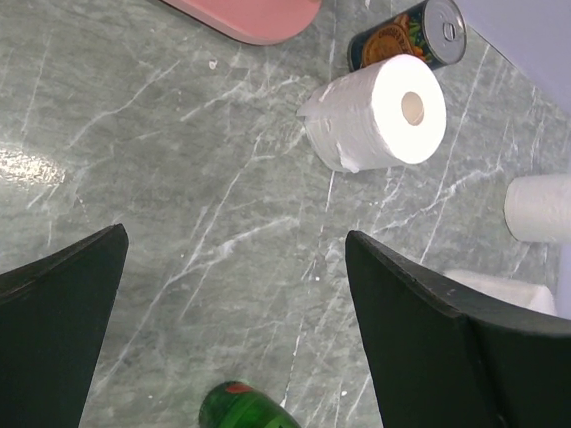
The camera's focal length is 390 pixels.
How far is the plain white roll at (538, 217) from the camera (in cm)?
64.2
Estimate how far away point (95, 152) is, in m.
0.330
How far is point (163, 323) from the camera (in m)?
0.353
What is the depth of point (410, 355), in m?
0.089
